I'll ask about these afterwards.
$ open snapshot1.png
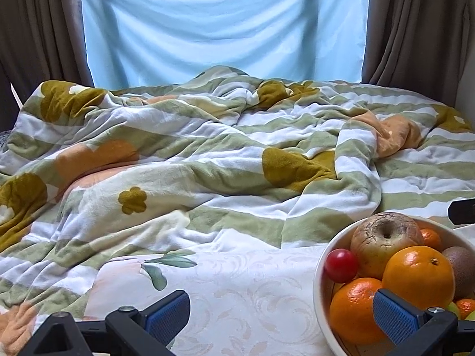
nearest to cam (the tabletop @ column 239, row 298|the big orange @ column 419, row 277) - The big orange
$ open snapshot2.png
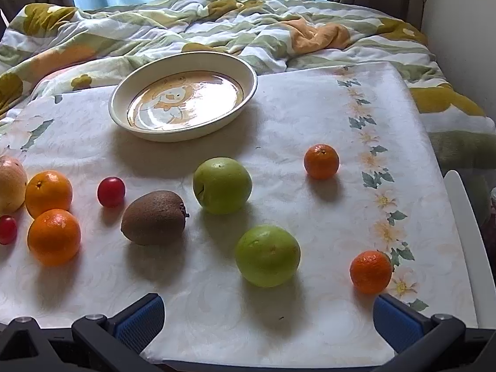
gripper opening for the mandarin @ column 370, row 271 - 0.04 m
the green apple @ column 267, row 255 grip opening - 0.05 m
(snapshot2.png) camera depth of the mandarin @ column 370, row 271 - 0.26 m
